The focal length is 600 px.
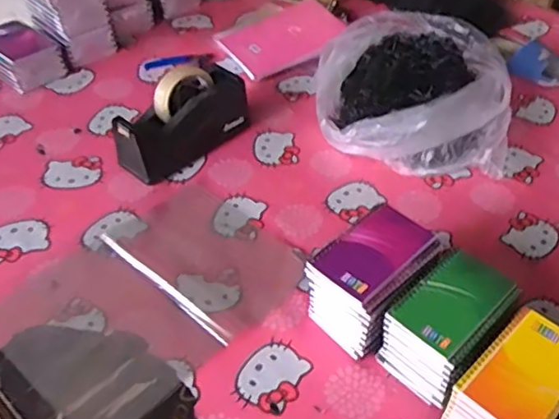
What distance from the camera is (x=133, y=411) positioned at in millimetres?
683

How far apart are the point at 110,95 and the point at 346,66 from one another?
0.425m

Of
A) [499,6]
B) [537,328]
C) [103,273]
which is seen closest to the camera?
[537,328]

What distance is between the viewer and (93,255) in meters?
0.858

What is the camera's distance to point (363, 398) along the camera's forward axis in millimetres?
661

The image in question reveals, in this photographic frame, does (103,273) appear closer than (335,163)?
Yes

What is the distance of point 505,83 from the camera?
3.083 ft

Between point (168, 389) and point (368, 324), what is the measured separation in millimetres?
242

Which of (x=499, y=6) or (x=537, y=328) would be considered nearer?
(x=537, y=328)

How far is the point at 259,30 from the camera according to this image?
4.120ft

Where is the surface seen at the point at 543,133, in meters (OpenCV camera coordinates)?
(0.460, -0.133, 0.987)

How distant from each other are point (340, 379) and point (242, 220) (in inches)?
11.69

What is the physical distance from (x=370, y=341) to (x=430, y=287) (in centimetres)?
9.4

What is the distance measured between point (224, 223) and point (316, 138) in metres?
0.231

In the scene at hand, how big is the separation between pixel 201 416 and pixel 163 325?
0.137 m

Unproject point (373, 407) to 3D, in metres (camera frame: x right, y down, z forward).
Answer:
(0.105, 0.223, 0.652)

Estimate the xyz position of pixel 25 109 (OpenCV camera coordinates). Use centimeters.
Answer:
(-43.2, -17.1, 113.0)

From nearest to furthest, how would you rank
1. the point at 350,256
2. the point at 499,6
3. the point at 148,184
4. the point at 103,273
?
the point at 350,256 → the point at 103,273 → the point at 148,184 → the point at 499,6

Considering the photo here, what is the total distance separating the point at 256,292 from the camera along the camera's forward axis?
0.778 meters

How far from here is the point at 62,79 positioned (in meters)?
1.175

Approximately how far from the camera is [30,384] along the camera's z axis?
0.719m

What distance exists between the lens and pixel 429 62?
0.959m
